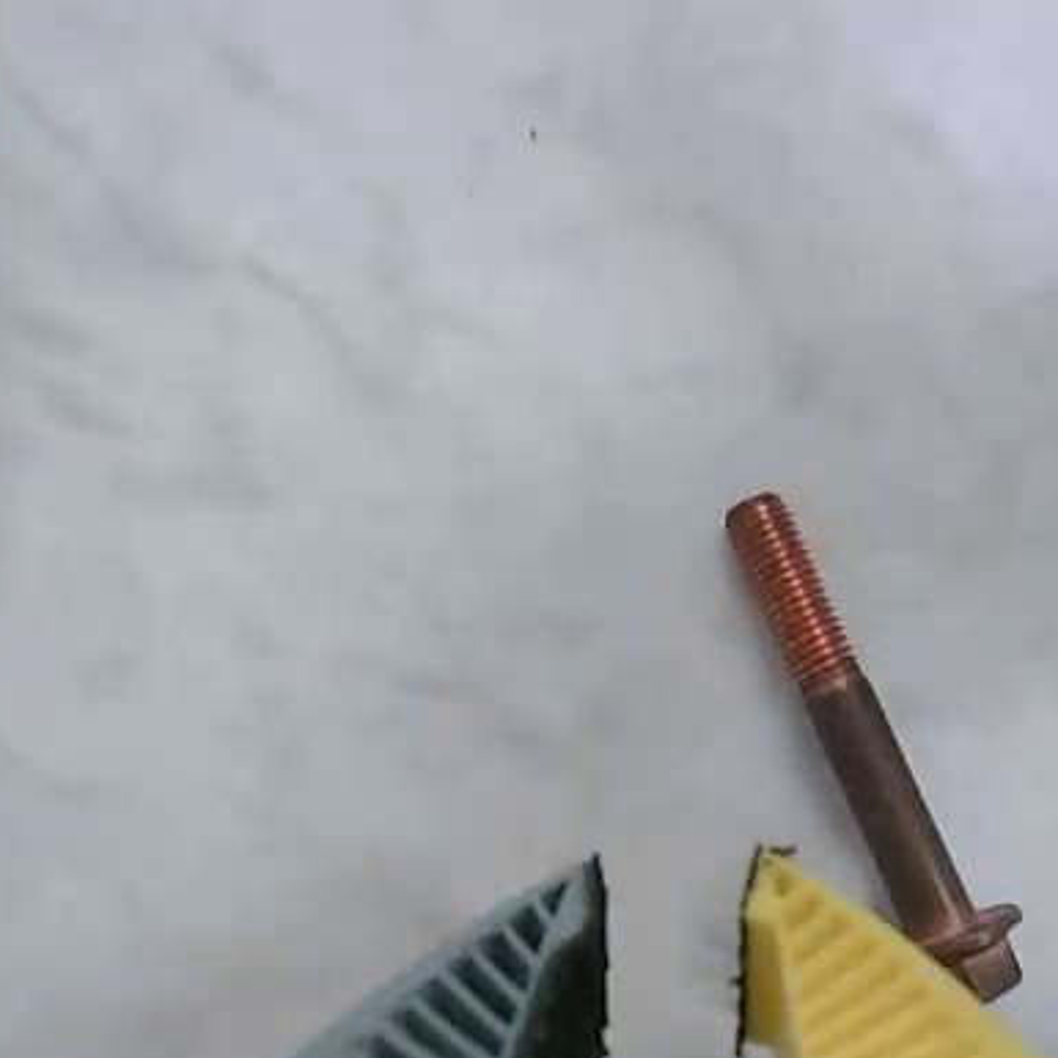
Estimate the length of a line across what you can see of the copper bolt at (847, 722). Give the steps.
Real size ≈ 8.3 cm
Endpoints: (728, 514), (1003, 993)
Size in the image = √((1003 − 728)² + (993 − 514)²) = 552 px
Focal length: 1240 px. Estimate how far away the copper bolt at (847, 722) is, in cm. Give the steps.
Depth = focal length × real size ÷ size in the image = 1240 × 8.3 ÷ 552 = 18.6 cm
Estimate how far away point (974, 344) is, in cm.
20.3
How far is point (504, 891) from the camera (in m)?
0.176
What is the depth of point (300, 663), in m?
0.177
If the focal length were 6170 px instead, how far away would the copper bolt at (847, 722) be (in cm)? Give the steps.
Depth = focal length × real size ÷ size in the image = 6170 × 8.3 ÷ 552 = 92.8 cm
